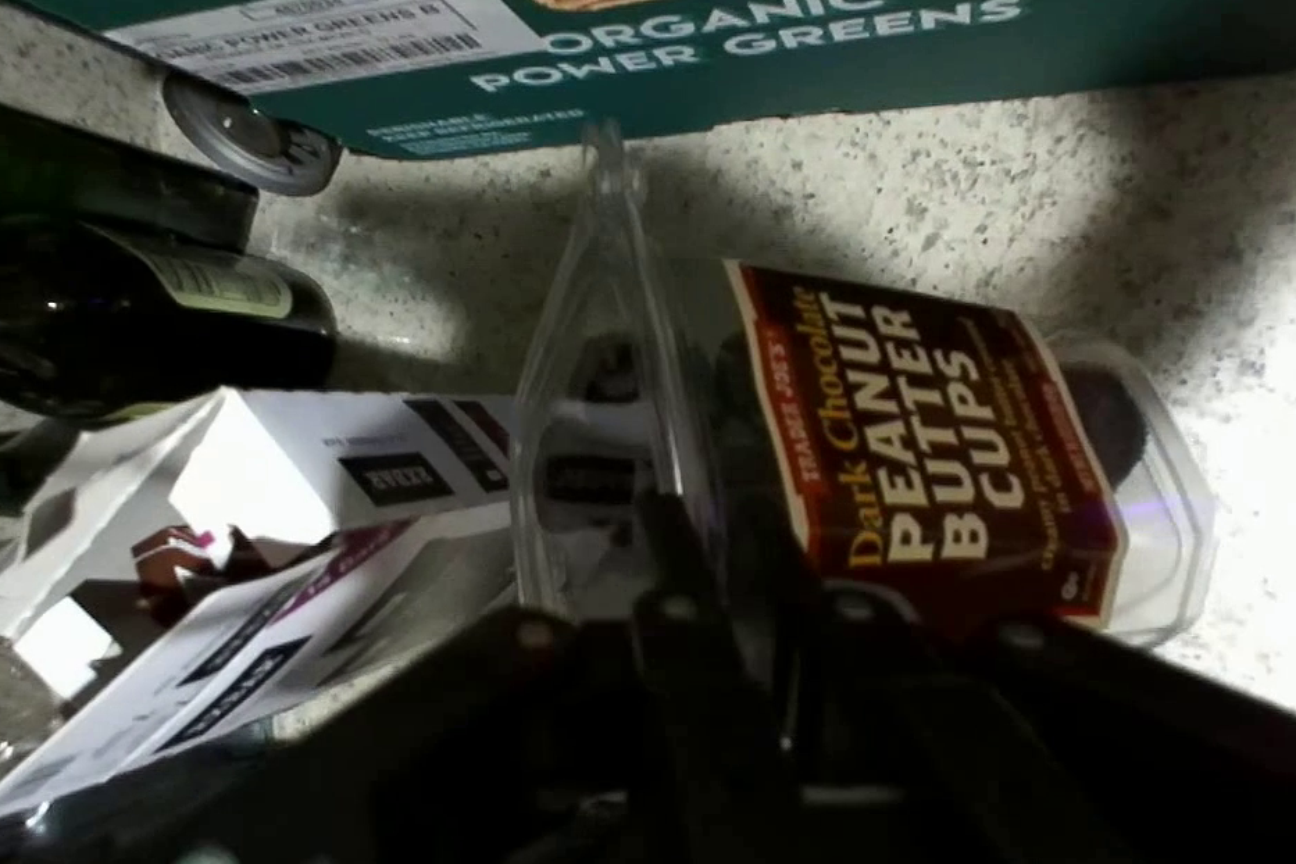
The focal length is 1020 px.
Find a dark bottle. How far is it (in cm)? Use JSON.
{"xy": [99, 324], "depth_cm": 43.7}
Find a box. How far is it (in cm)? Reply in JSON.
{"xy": [438, 53], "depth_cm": 37.7}
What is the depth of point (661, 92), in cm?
42.7
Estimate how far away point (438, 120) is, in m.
0.466
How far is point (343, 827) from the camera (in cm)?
9.0
